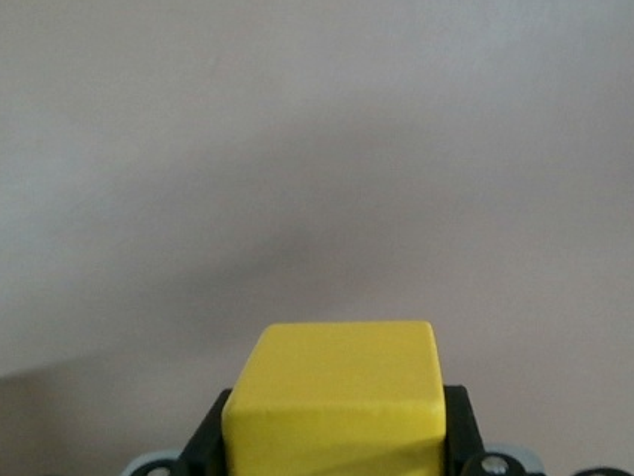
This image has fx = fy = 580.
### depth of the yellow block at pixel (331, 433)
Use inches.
approximately 5.0 in

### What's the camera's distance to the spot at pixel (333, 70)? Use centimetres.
approximately 42.3 cm

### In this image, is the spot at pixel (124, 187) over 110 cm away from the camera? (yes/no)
no

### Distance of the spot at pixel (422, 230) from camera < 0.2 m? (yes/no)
no

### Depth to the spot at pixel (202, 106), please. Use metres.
approximately 0.445 m

